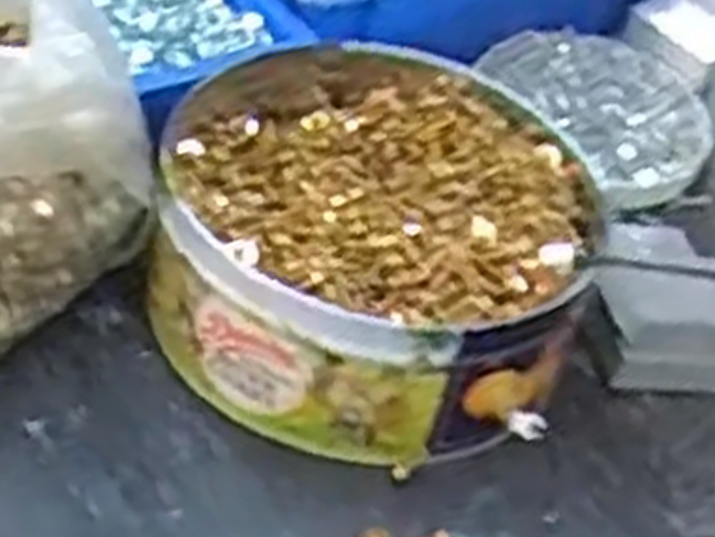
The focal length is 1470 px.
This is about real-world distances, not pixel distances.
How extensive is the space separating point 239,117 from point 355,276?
9.5cm

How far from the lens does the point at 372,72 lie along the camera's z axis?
0.550 m

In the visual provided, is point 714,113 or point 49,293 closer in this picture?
point 49,293

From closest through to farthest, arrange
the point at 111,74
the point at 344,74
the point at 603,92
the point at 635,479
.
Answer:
the point at 111,74 → the point at 635,479 → the point at 344,74 → the point at 603,92

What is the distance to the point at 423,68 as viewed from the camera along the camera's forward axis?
55.1 cm

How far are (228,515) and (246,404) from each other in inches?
1.50

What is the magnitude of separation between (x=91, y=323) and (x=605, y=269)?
0.568 feet

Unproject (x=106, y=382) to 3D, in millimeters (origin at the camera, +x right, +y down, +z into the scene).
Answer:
(-84, 38, 486)

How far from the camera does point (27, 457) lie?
45.4 cm

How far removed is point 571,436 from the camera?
1.638 feet

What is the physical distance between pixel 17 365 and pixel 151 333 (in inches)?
1.82

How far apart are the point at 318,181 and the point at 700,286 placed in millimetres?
130

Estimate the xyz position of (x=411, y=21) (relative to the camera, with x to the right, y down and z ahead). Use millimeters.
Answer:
(21, -97, 579)

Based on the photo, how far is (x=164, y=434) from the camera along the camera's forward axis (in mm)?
472

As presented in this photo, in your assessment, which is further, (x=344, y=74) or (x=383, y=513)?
(x=344, y=74)

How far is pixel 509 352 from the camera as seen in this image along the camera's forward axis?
459 millimetres

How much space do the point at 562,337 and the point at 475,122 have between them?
0.291 ft

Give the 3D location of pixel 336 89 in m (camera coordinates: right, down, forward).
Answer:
(-0.008, -0.067, 0.548)

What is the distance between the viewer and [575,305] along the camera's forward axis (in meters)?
0.478

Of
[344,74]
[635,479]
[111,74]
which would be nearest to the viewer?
[111,74]

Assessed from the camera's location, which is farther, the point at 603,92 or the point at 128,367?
the point at 603,92

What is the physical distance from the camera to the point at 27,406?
47.1 centimetres

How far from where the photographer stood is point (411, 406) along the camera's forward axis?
45.7cm
